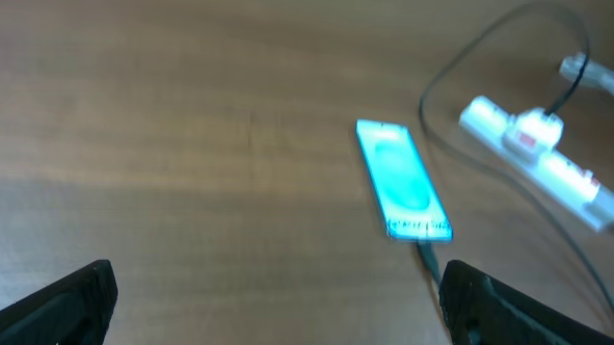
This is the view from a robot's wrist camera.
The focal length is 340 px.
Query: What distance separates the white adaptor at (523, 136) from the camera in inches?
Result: 15.9 inches
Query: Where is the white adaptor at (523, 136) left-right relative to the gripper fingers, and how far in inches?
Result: 11.5 inches right
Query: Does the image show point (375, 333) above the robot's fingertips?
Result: no
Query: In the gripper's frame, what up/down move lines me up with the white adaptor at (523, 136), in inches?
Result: 3.2 inches down
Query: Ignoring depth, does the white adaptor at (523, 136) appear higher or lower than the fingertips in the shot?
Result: higher
